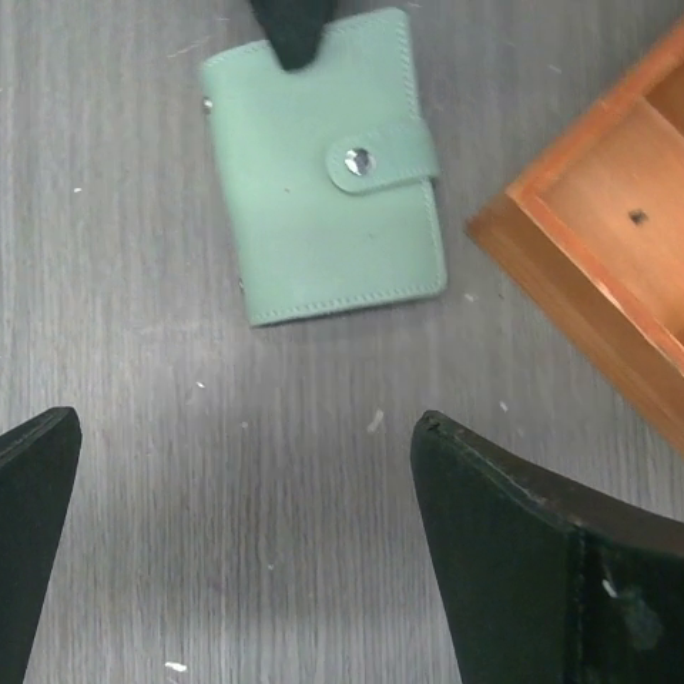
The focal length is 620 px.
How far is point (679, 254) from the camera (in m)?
0.24
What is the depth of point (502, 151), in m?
0.24
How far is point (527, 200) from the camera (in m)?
0.20
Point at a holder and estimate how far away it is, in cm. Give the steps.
Location: (325, 171)
Edges: (306, 66), (356, 309)
Apparent span = sqrt((356 - 306)^2 + (309 - 66)^2) = 248 px
True span: about 9.2 cm
Distance from the camera = focal length * true span / apparent span = 620 * 9.2 / 248 = 23.0 cm
